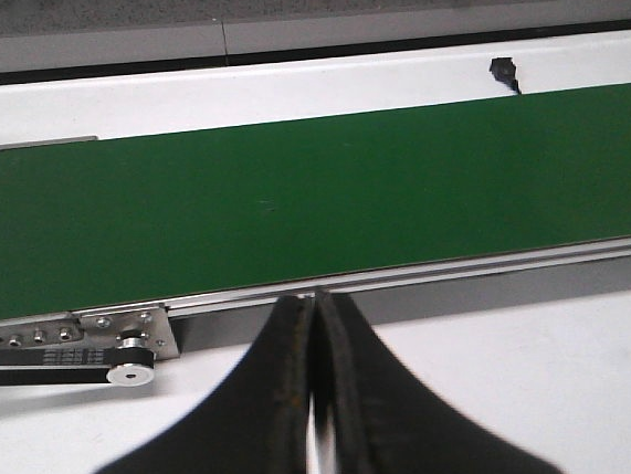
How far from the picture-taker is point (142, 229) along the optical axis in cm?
36.0

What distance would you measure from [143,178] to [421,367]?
0.236m

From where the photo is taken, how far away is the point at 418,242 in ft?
1.162

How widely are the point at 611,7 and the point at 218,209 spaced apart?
0.522 m

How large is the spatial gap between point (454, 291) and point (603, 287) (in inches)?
4.39

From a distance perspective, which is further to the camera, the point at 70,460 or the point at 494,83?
the point at 494,83

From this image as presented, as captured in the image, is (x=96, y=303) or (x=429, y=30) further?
(x=429, y=30)

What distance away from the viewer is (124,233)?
14.11 inches

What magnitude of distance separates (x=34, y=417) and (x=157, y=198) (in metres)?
0.159

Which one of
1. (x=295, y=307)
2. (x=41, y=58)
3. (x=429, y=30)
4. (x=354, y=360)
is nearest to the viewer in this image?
(x=354, y=360)

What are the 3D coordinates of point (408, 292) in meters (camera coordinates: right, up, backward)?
(0.070, -0.042, -0.414)

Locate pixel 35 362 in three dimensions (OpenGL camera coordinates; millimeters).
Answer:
(-159, -71, -315)

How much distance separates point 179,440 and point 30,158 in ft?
1.290

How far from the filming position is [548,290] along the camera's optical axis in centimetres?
41.5

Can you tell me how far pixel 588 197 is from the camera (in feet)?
1.235

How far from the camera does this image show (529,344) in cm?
38.8

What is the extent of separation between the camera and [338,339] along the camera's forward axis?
94 millimetres

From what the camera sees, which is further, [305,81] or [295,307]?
[305,81]

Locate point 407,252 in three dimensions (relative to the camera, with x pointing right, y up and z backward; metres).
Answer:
(0.059, -0.010, -0.350)

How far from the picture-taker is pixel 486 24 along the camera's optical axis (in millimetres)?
601

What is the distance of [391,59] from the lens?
59.5cm

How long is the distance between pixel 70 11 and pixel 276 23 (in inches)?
7.87

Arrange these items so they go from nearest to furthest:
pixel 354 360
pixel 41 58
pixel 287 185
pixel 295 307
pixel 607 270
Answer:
1. pixel 354 360
2. pixel 295 307
3. pixel 287 185
4. pixel 607 270
5. pixel 41 58
